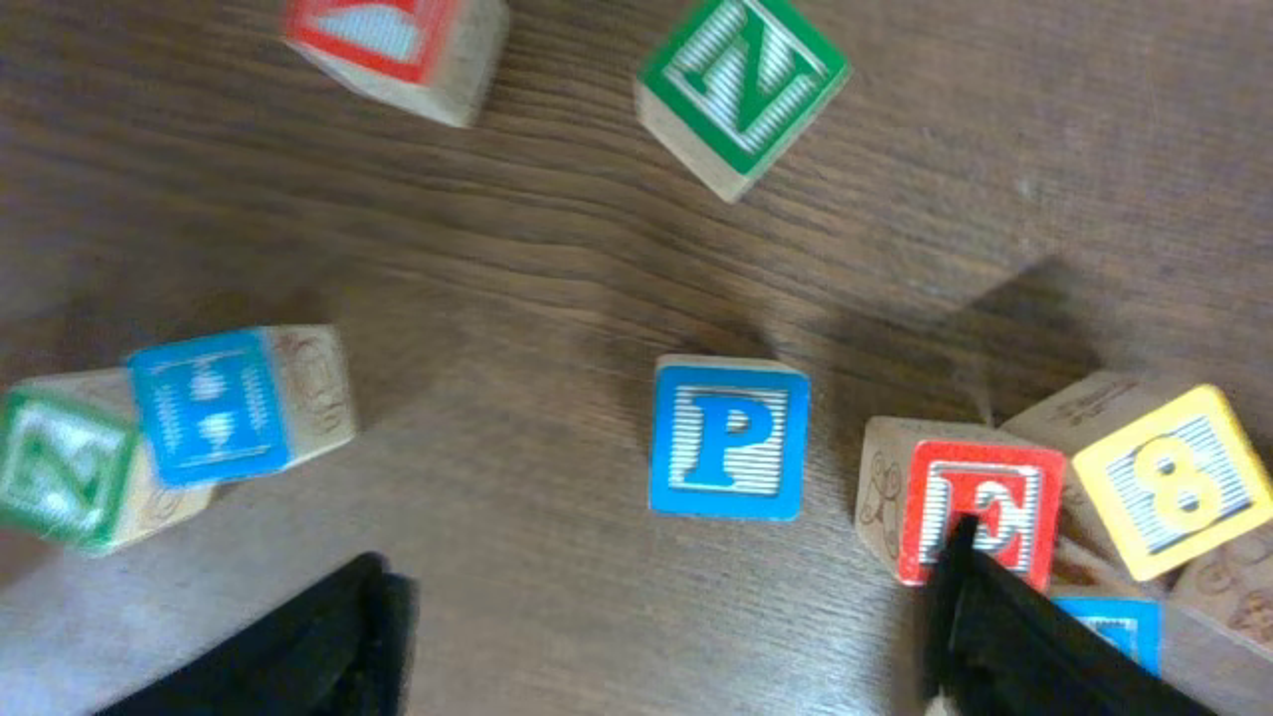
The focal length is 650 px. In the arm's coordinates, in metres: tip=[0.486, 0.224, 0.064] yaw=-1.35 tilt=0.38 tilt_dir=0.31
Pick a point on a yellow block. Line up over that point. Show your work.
Yellow block: at (1174, 476)
Where the gripper would land: (641, 481)
Offset right in the picture ≈ 0.108 m
Offset up in the picture ≈ 0.011 m
Picture right, in the arm's axes = (cos(yaw), sin(yaw)) = (cos(-1.35), sin(-1.35)) = (0.219, -0.976)
Picture up, in the arm's axes = (-sin(yaw), cos(yaw)) = (0.976, 0.219)
Move = offset right × picture right + offset up × picture up = 0.108 × (0.219, -0.976) + 0.011 × (0.976, 0.219) = (0.034, -0.103) m
Target = tip + move = (0.486, 0.224) + (0.034, -0.103) = (0.520, 0.121) m
Length of the move = √(0.034² + (-0.103)²) = 0.108 m
Lined up to begin with (within 0.02 m)? 0.108 ≥ 0.02, so no
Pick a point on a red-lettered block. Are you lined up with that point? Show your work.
Red-lettered block: at (408, 50)
Where the gripper would land: (641, 481)
Offset right in the picture ≈ -0.045 m
Offset up in the picture ≈ 0.094 m
Picture right, in the arm's axes = (cos(yaw), sin(yaw)) = (cos(-1.35), sin(-1.35)) = (0.219, -0.976)
Picture up, in the arm's axes = (-sin(yaw), cos(yaw)) = (0.976, 0.219)
Move = offset right × picture right + offset up × picture up = -0.045 × (0.219, -0.976) + 0.094 × (0.976, 0.219) = (0.082, 0.065) m
Target = tip + move = (0.486, 0.224) + (0.082, 0.065) = (0.568, 0.289) m
Length of the move = √(0.082² + 0.065²) = 0.105 m
Lined up (within 0.02 m)? 0.105 ≥ 0.02, so no
